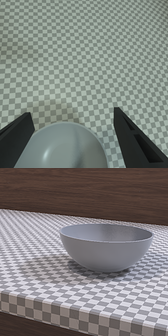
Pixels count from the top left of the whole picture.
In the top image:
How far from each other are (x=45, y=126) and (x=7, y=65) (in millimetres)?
190

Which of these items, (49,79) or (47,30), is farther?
(47,30)

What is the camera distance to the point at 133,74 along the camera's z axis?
0.955 ft

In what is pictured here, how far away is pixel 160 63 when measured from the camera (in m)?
0.308

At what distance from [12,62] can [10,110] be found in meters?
0.118

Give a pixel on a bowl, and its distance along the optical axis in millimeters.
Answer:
(64, 148), 228 millimeters

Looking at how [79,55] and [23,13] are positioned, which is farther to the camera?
[23,13]

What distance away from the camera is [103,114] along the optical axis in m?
0.256

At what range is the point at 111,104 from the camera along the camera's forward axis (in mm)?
264

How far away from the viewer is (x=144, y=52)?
0.314 metres

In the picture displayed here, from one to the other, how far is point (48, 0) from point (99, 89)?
0.321 m

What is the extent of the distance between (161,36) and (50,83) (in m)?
0.380

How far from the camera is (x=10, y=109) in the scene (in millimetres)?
247

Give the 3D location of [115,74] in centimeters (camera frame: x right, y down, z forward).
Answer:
(8.6, -2.6, 28.7)

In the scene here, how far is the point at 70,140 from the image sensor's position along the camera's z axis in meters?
0.231

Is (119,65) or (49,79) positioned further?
(119,65)

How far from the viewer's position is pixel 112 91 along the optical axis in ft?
0.896

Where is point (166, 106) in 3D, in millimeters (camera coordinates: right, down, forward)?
(221, 61, 271)
